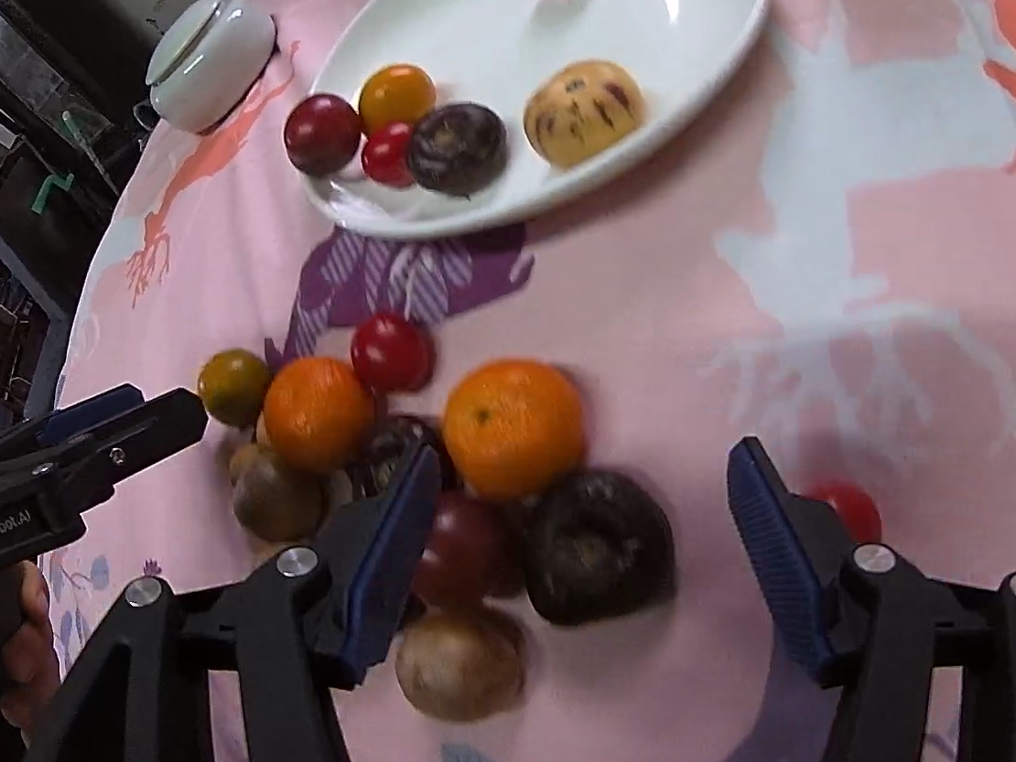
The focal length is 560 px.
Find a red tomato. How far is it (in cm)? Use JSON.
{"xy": [388, 347], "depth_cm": 20.4}
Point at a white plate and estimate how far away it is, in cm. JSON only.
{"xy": [673, 4], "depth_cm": 24.3}
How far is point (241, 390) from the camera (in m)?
0.228
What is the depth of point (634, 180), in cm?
21.7
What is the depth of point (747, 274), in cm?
18.4
